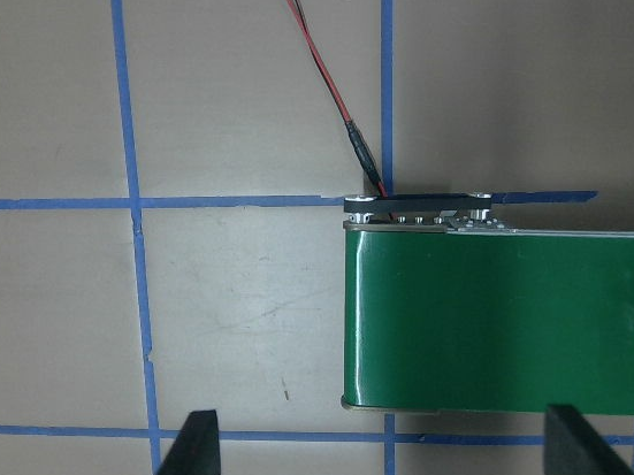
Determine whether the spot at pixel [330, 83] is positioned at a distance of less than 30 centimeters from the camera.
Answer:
No
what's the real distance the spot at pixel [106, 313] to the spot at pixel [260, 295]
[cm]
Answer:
15.6 centimeters
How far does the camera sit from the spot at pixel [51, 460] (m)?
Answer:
0.576 meters
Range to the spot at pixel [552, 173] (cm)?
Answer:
46.8 centimeters
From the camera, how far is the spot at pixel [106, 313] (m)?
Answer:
0.537 meters
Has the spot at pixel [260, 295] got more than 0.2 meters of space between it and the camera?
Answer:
Yes
